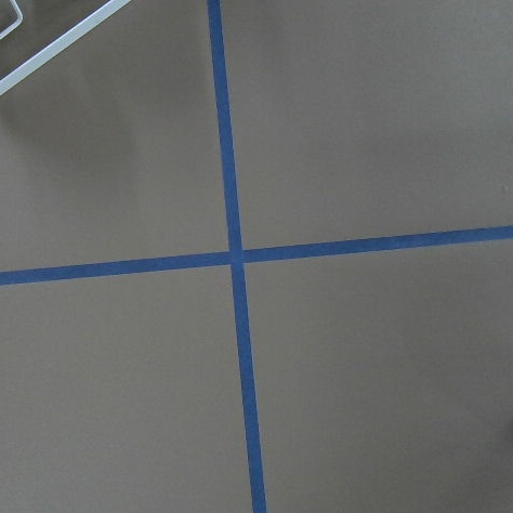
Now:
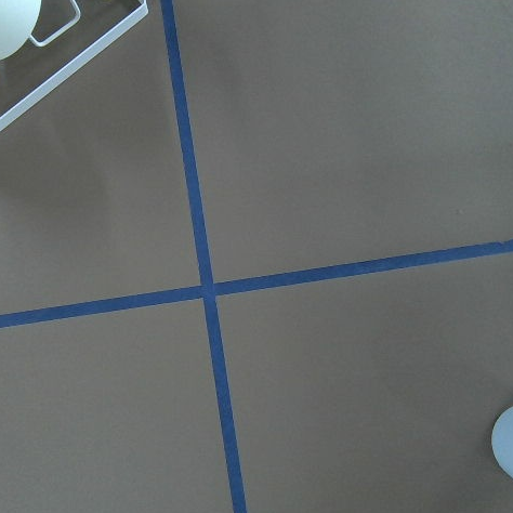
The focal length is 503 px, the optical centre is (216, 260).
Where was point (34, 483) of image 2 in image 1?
[47, 443]
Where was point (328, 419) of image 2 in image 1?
[353, 396]
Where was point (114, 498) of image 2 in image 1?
[128, 463]
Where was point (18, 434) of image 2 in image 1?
[33, 393]
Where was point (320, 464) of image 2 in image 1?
[342, 442]
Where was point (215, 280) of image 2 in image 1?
[244, 247]
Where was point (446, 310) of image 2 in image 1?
[483, 291]
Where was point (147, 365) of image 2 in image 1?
[169, 330]
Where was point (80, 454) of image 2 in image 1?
[96, 416]
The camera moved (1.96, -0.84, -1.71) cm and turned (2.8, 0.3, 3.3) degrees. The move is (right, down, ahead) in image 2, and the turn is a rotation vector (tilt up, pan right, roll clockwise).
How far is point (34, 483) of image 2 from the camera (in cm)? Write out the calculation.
Match in image 1: (47, 443)
Lens distortion: small
Corrected for the turn = (47, 443) rotated by (-2.8, -0.3, -3.3) degrees = (52, 481)
Shift in x = 52 - 34 = 18 px
Pixels from centre = 52 - 216 = -164 px
Depth = (focal length · move right - pixels from centre · move ahead) / shift = (503 · 1.96 - (-164) · (-1.71)) / 18 = (985.88 - 280.44) / 18 = 705.44 / 18 = 39.2 cm
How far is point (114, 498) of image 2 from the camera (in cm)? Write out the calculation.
Match in image 1: (128, 463)
Lens distortion: small
Corrected for the turn = (128, 463) rotated by (-2.8, -0.3, -3.3) degrees = (136, 497)
Shift in x = 136 - 114 = 22 px
Pixels from centre = 136 - 216 = -80 px
Depth = (focal length · move right - pixels from centre · move ahead) / shift = (503 · 1.96 - (-80) · (-1.71)) / 22 = (985.88 - 136.8) / 22 = 849.08 / 22 = 38.6 cm
